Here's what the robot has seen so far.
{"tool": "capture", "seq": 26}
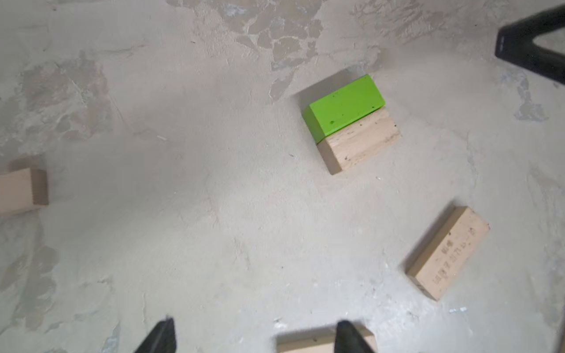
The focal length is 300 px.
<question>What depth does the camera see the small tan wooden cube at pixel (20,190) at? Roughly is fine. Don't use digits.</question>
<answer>twenty-two centimetres</answer>
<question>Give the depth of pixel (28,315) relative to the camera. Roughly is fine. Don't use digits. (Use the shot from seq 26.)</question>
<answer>twenty-three centimetres</answer>
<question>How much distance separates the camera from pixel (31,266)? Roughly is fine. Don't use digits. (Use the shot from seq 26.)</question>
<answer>twenty-three centimetres</answer>
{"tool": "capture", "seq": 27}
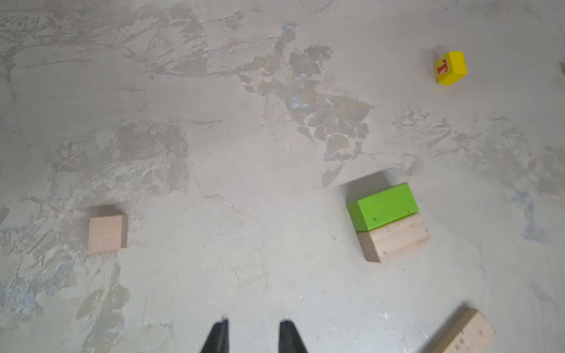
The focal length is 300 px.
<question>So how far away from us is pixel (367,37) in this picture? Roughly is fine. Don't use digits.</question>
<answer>thirty-nine centimetres</answer>
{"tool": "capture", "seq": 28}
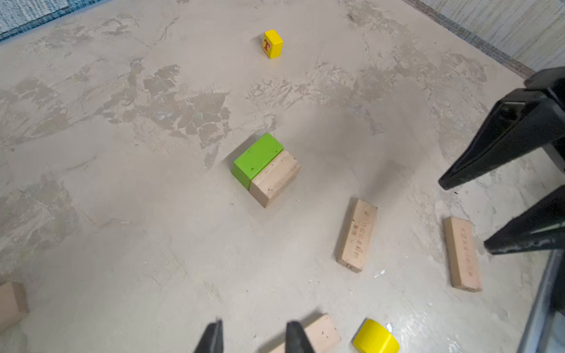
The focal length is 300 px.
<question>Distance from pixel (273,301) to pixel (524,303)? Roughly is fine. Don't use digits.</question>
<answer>twenty-nine centimetres</answer>
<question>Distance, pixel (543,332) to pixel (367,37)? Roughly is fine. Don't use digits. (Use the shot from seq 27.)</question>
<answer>thirty-six centimetres</answer>
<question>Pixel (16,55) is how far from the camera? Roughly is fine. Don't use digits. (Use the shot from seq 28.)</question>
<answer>thirty-seven centimetres</answer>
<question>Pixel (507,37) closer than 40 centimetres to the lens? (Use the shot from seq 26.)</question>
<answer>yes</answer>
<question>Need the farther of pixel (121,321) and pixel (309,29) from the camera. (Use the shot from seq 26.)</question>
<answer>pixel (309,29)</answer>
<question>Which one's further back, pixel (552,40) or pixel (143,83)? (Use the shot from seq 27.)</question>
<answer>pixel (552,40)</answer>
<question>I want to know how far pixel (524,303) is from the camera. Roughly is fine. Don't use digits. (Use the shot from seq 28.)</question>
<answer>thirty-eight centimetres</answer>
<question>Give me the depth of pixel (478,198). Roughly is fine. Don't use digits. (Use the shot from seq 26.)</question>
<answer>twenty-nine centimetres</answer>
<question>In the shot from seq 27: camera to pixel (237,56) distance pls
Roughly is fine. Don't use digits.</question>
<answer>thirty-five centimetres</answer>
